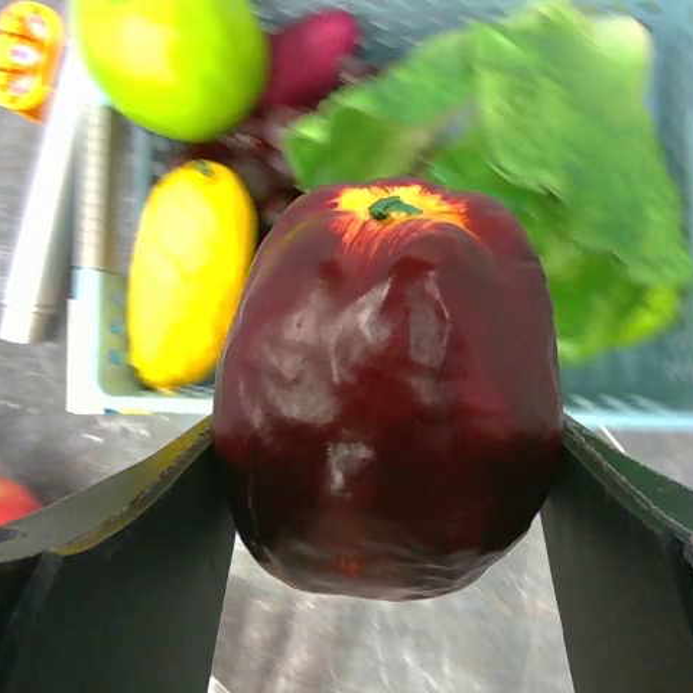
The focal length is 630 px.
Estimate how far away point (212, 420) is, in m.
0.119
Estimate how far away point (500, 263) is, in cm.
10.9
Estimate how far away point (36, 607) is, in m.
0.059
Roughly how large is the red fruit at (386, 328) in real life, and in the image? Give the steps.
True size: about 7.7 cm
Edge pixels: (386, 181), (386, 598)
Size in the image = 598 - 181 = 417 px
